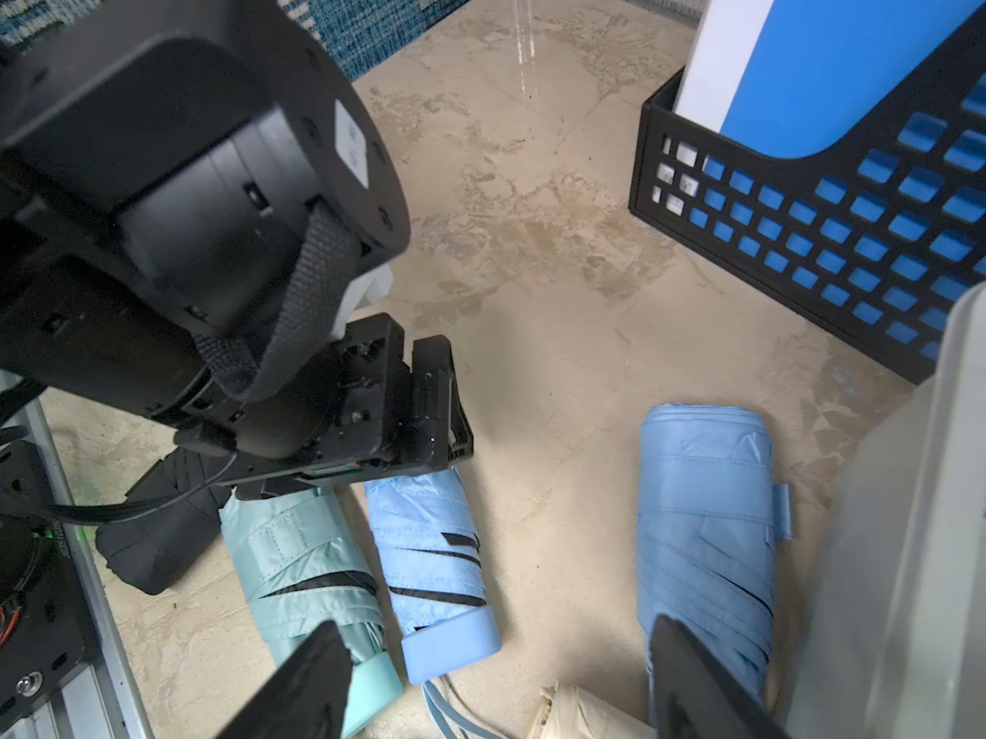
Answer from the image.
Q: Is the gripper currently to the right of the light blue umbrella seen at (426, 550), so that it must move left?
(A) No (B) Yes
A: (B) Yes
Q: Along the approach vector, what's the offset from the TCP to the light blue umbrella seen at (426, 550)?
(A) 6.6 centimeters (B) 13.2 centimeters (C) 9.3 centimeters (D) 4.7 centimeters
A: (B) 13.2 centimeters
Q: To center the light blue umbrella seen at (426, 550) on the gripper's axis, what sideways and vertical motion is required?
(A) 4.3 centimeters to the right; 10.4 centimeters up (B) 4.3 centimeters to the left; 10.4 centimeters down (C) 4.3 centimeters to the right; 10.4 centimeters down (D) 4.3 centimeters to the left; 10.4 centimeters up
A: (B) 4.3 centimeters to the left; 10.4 centimeters down
